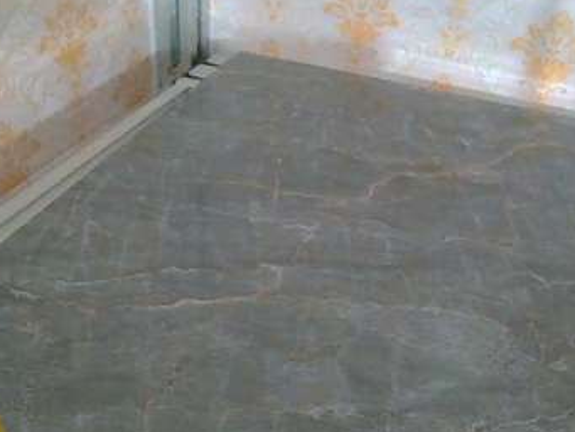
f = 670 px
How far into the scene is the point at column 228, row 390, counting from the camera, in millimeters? Roughly 243 mm.
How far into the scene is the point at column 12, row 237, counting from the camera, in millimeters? Roughly 311 mm.
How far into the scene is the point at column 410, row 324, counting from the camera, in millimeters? Roughly 276 mm.
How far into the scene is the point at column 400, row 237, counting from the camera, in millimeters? Roughly 326 mm.
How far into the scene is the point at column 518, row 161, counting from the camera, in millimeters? Roughly 397 mm.
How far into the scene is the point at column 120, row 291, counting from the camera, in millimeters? Roughly 285 mm.
